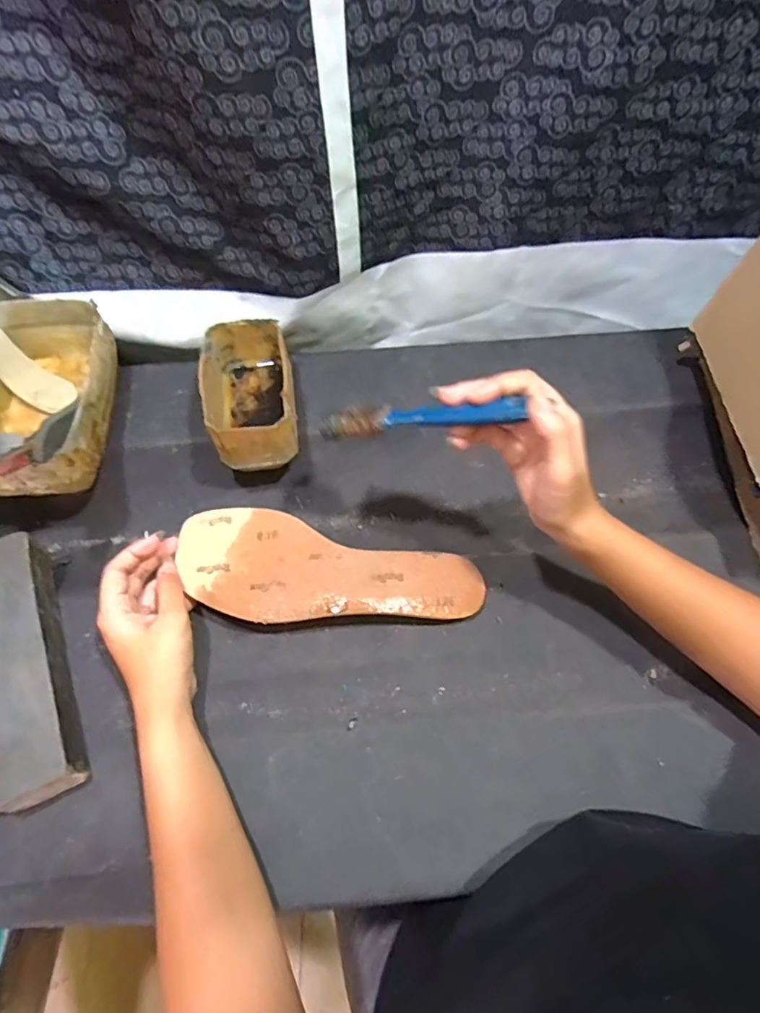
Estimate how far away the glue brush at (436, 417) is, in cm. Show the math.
Opposite edges: (320, 426), (527, 408)
Actual size across the view ≈ 14.0 cm
Apparent size = √((527 − 320)² + (426 − 408)²) = 208 px
Focal length ≈ 530 px
Distance from the camera = focal length × actual size ÷ apparent size = 530 × 14.0 ÷ 208 = 35.7 cm
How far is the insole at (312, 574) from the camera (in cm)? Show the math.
Opposite edges: (177, 547), (482, 607)
Actual size across the view ≈ 24.1 cm
Apparent size = √((482 − 177)² + (607 − 547)²) = 311 px
Distance from the camera = focal length × actual size ÷ apparent size = 530 × 24.1 ÷ 311 = 41.1 cm
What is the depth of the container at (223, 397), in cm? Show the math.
Opposite edges: (237, 321), (255, 472)
Actual size across the view ≈ 13.8 cm
Apparent size = √((255 − 237)² + (472 − 321)²) = 152 px
Distance from the camera = focal length × actual size ÷ apparent size = 530 × 13.8 ÷ 152 = 48.1 cm
